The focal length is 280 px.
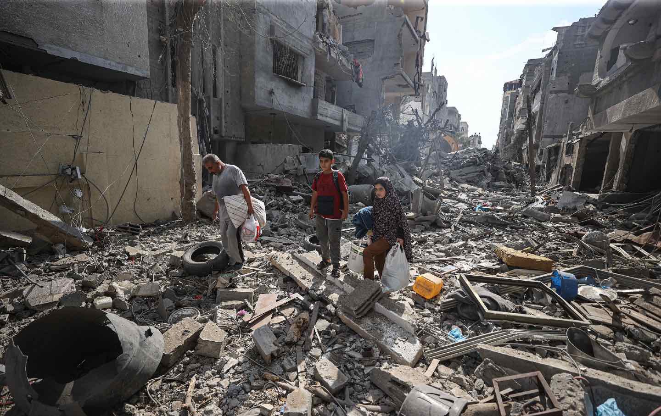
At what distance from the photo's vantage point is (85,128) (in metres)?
6.23

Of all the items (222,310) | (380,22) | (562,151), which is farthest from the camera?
(380,22)

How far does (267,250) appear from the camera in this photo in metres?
6.16

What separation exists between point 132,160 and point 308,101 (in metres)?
9.59

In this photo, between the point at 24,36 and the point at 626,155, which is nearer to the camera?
the point at 24,36

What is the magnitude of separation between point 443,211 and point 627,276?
21.5ft

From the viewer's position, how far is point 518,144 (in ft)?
113

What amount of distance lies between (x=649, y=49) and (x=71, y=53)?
44.7 ft

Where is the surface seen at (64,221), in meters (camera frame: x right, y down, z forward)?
(-5.69, 0.30, 6.05)

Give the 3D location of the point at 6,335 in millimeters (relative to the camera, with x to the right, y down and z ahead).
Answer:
(-3636, 1428, 3172)

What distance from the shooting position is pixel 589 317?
12.0ft

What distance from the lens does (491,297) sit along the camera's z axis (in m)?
3.78

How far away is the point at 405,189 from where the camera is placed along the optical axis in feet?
44.0

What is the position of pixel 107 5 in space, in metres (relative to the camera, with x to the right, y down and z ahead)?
(-5.45, -4.97, 6.91)

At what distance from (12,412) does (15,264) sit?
3.65 metres

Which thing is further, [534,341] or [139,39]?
[139,39]

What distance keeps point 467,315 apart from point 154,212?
25.5ft

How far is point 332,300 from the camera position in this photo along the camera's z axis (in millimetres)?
3875

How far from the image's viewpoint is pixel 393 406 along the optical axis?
244 cm

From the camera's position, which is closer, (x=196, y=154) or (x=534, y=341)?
(x=534, y=341)

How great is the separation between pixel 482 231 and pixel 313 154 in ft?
26.3

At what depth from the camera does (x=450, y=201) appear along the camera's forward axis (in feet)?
43.5

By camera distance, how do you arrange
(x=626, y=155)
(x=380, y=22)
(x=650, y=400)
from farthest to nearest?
1. (x=380, y=22)
2. (x=626, y=155)
3. (x=650, y=400)
